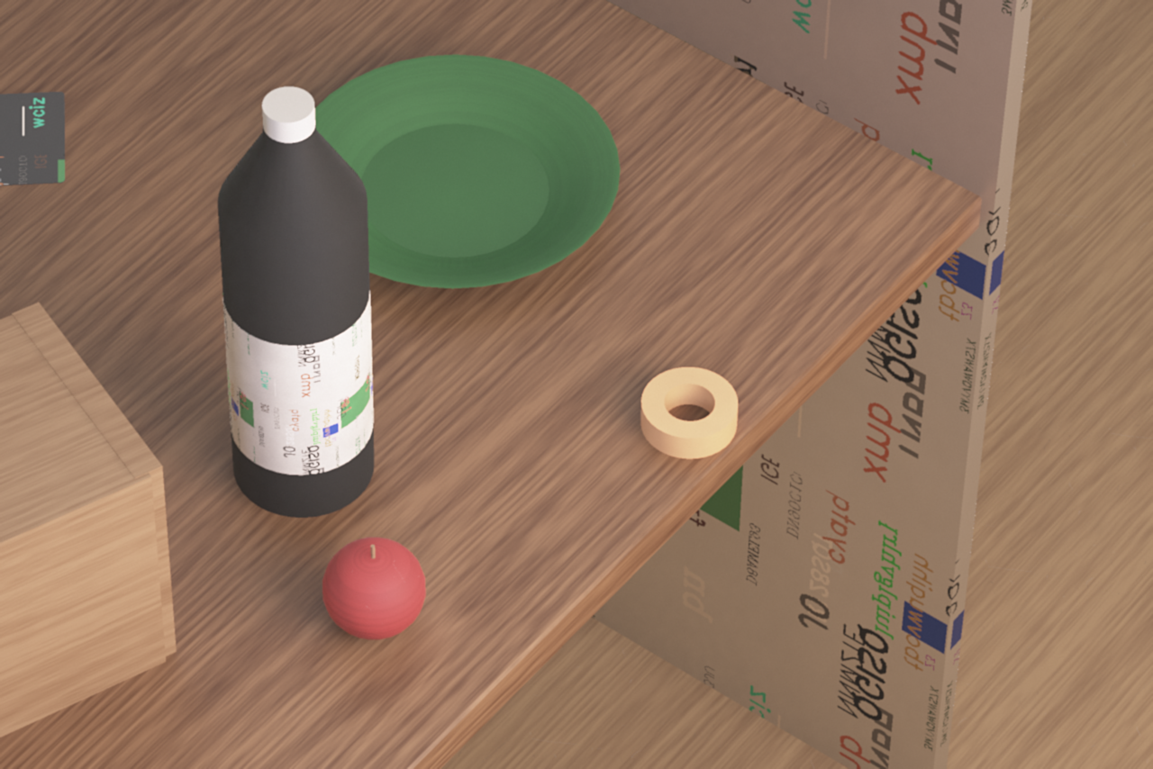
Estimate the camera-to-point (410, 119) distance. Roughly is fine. Maybe 3.2 m.
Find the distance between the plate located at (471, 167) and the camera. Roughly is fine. The camera is 3.2 m from the plate located at (471, 167).
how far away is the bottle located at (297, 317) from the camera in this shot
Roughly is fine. Roughly 2.9 m from the viewpoint.
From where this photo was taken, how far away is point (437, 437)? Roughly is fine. Looks like 3.0 m.
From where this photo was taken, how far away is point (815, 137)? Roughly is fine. 3.2 m or so.
